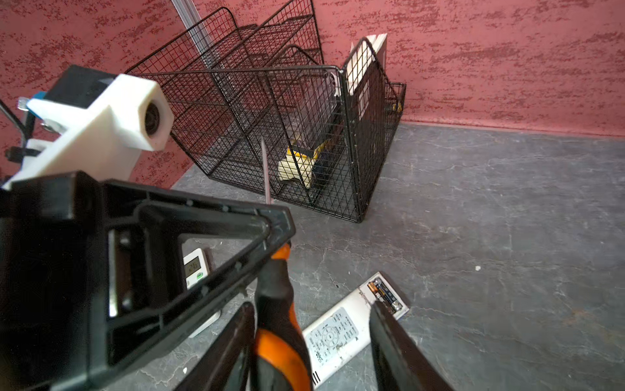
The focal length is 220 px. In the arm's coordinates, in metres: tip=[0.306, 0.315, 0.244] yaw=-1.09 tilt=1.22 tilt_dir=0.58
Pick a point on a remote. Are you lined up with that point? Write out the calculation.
Remote: at (334, 335)
Going straight down, the gripper lands at: (358, 372)
Gap right in the picture ≈ -0.022 m
Gap up in the picture ≈ 0.033 m
Picture right, in the arm's axes = (cos(yaw), sin(yaw)) = (cos(-1.09), sin(-1.09)) = (0.462, -0.887)
Picture up, in the arm's axes = (-sin(yaw), cos(yaw)) = (0.887, 0.462)
Move = gap right × picture right + gap up × picture up = -0.022 × (0.462, -0.887) + 0.033 × (0.887, 0.462) = (0.019, 0.035) m
Goal = tip + move = (0.306, 0.315) + (0.019, 0.035) = (0.325, 0.350) m
Distance to move = √(0.019² + 0.035²) = 0.040 m
Lined up (within 0.02 m)? 0.040 ≥ 0.02, so no
